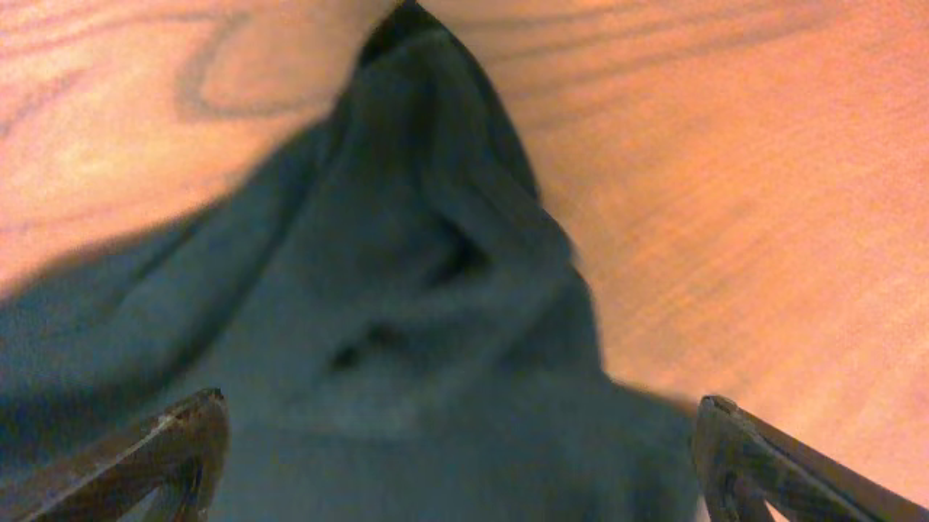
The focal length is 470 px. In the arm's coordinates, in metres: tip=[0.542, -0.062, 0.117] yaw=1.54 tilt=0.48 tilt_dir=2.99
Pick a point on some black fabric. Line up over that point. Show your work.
Black fabric: at (366, 296)
Spot straight below the gripper: (445, 352)
Error right in the picture ≈ -0.032 m
Error up in the picture ≈ 0.024 m
Picture right, in the arm's axes = (cos(yaw), sin(yaw)) = (cos(1.54), sin(1.54)) = (0.031, 1.000)
Picture up, in the arm's axes = (-sin(yaw), cos(yaw)) = (-1.000, 0.031)
Move = error right × picture right + error up × picture up = -0.032 × (0.031, 1.000) + 0.024 × (-1.000, 0.031) = (-0.025, -0.031) m
Target = tip + move = (0.542, -0.062) + (-0.025, -0.031) = (0.517, -0.093) m
Length of the move = √((-0.025)² + (-0.031)²) = 0.040 m
Already lined up (within 0.02 m)? 0.040 ≥ 0.02, so no
